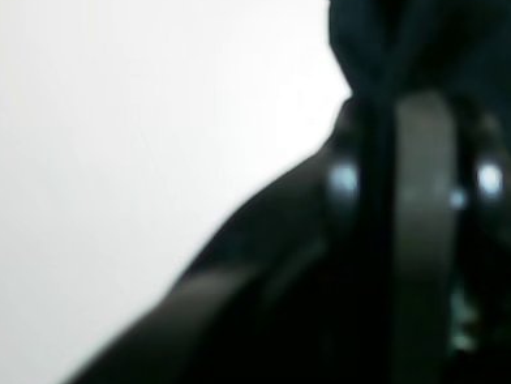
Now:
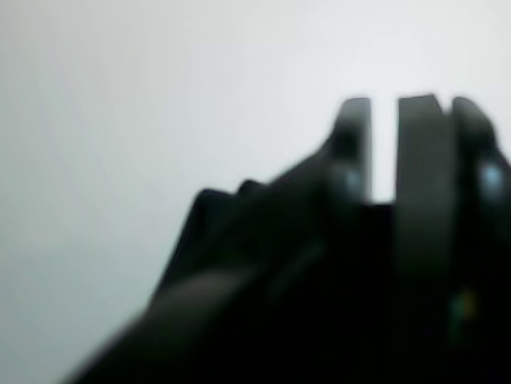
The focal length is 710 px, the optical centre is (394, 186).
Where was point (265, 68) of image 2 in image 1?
hidden
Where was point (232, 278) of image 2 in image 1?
on the gripper
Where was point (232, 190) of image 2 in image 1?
out of view
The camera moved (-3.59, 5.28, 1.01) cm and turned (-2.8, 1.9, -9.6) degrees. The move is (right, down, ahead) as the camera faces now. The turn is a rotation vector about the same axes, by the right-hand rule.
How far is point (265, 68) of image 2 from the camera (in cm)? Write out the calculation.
Match in image 1: hidden, so can't triangulate
Depth ≈ 18.0 cm
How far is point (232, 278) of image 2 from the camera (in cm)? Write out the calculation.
Match in image 1: it moves with the camera, so can't triangulate
Depth ≈ 8.4 cm
